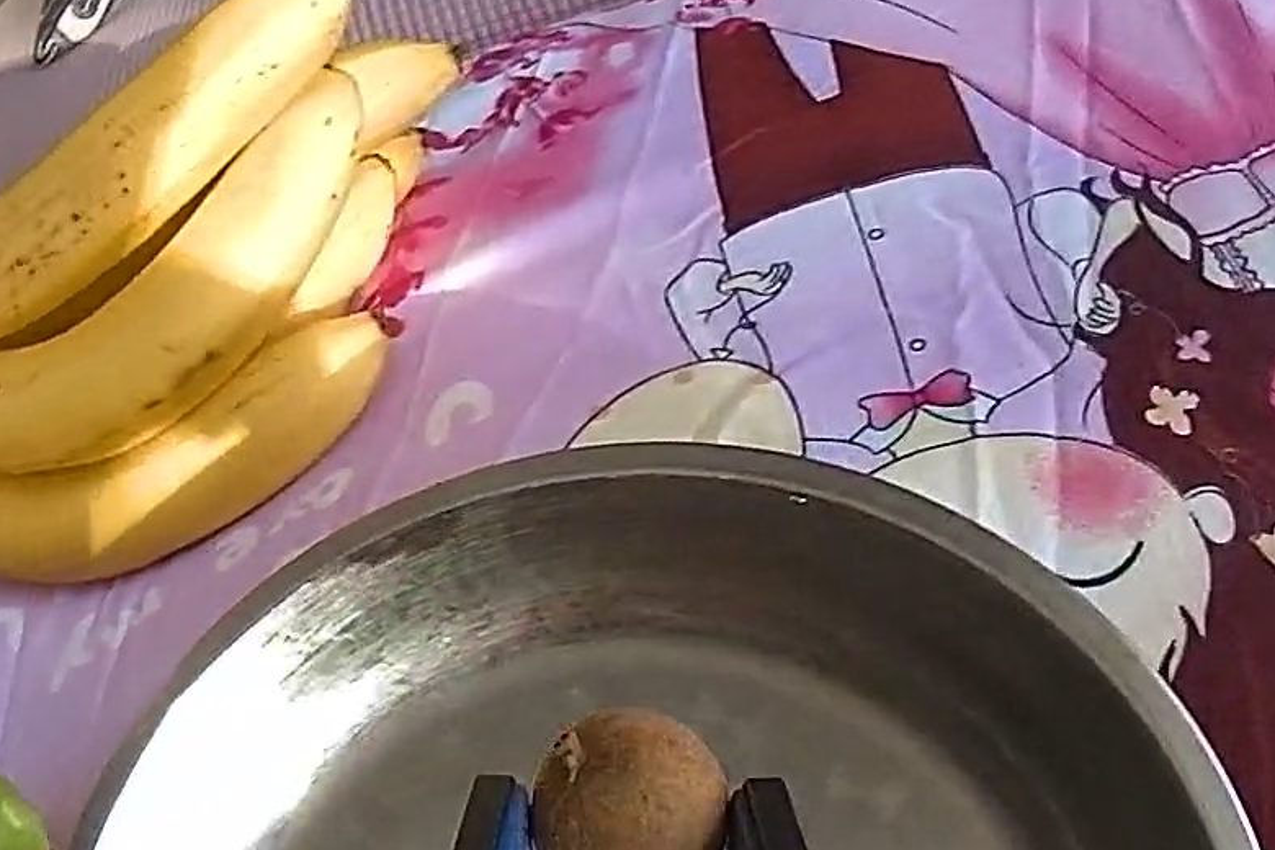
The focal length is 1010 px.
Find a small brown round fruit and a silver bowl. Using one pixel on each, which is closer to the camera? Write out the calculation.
Small brown round fruit: pixel (630, 787), depth ≈ 11.2 cm
Silver bowl: pixel (975, 749), depth ≈ 17.6 cm
Depths: 11.2 < 17.6
Closer to the camera: small brown round fruit
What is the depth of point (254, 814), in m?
0.208
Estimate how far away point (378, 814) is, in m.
0.210
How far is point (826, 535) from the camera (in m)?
0.185
